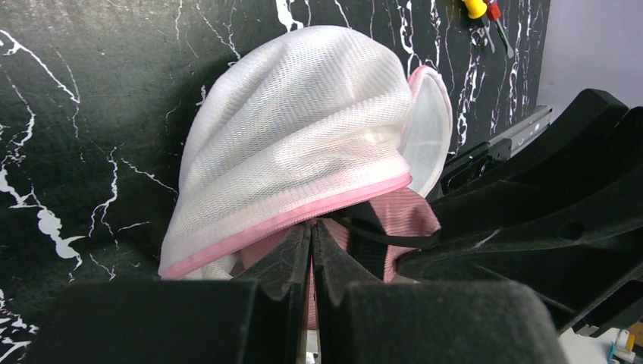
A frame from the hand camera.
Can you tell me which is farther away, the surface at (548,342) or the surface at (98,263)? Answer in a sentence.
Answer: The surface at (98,263) is the more distant one.
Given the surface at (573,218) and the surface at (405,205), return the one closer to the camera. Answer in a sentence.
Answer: The surface at (573,218) is nearer.
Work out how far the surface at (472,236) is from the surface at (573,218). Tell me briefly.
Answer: 4.0 cm or so.
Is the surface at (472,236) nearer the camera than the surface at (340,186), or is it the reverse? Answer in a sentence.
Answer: The surface at (340,186) sits closer.
